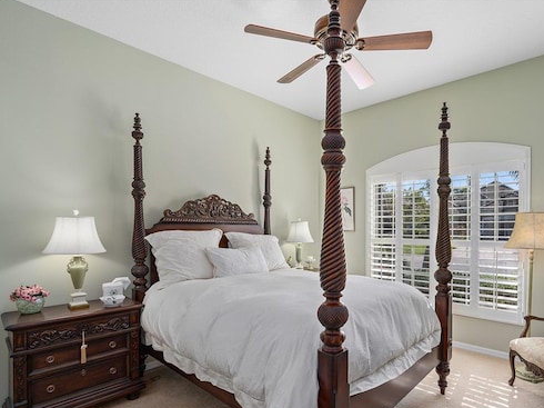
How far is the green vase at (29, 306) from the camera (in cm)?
226.0
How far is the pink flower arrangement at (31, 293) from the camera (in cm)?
226.2
